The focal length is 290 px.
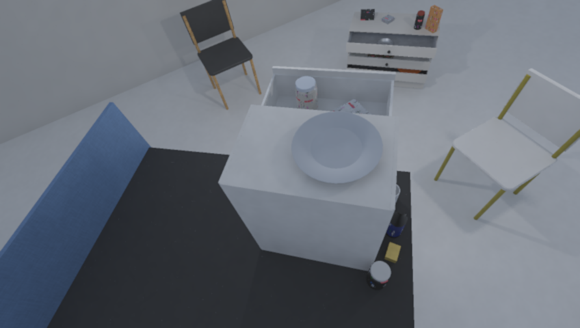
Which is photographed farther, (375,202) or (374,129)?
(374,129)

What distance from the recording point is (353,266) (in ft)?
3.848

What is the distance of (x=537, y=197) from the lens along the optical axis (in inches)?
82.66

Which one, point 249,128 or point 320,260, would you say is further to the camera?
point 320,260

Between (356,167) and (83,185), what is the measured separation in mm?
1226

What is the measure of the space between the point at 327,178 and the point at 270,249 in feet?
2.025

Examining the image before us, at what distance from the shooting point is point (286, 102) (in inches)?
45.21

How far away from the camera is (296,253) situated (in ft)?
3.933

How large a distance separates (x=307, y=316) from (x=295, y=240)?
0.310 metres

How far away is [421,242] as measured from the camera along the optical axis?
2022 mm

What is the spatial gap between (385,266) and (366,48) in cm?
206.6

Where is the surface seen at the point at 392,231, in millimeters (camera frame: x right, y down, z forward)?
(417, 275, 1184)

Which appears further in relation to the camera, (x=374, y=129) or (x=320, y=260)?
(x=320, y=260)

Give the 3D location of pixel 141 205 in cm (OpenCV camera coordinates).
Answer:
(-75.5, 21.0, 148.4)

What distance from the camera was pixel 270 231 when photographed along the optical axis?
1050 millimetres

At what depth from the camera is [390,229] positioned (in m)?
1.181

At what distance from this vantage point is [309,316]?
111.0 centimetres
